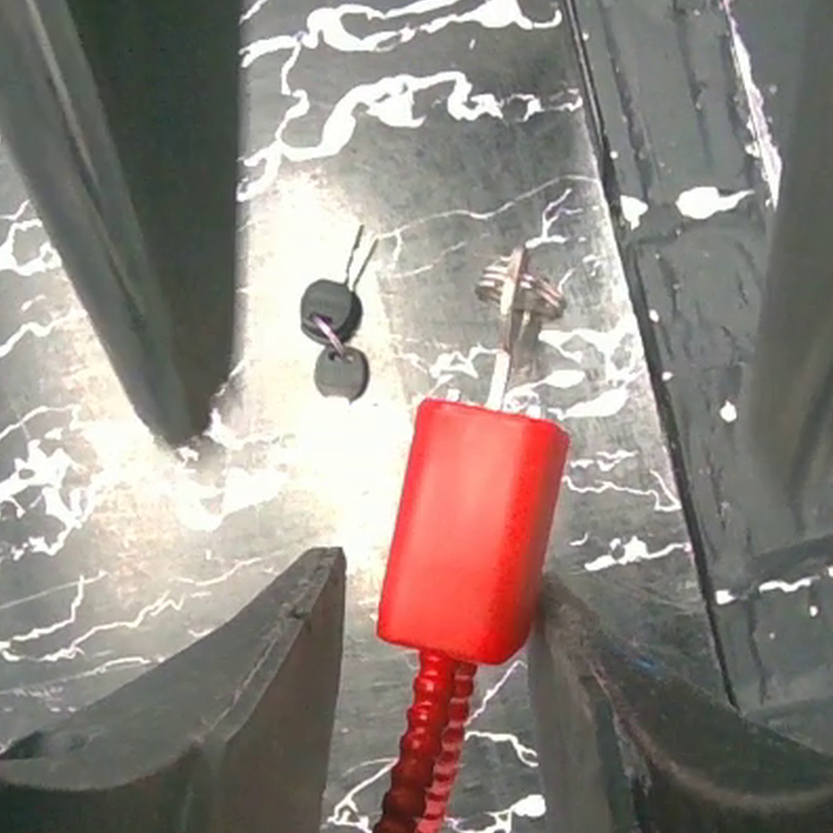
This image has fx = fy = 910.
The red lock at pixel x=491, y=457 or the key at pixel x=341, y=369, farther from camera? The farther one is the key.
